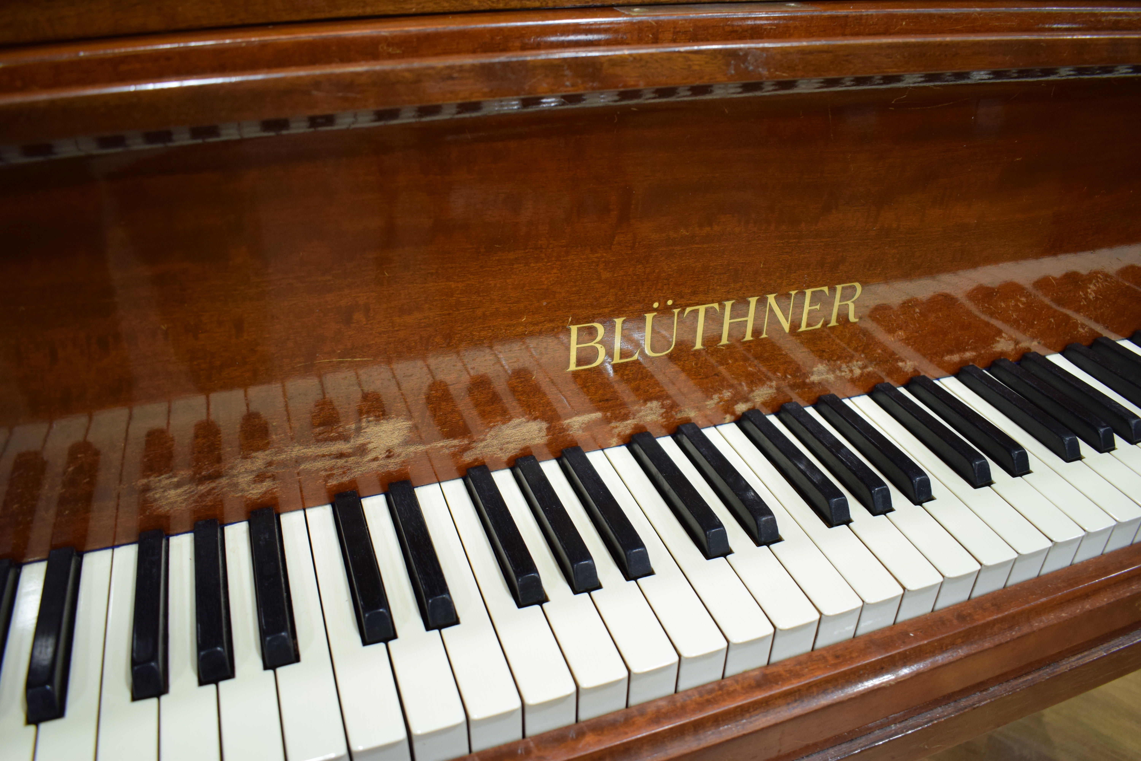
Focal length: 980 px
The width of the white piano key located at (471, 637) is 2.2 cm.
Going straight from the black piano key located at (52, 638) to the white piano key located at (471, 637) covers 16.6 cm.
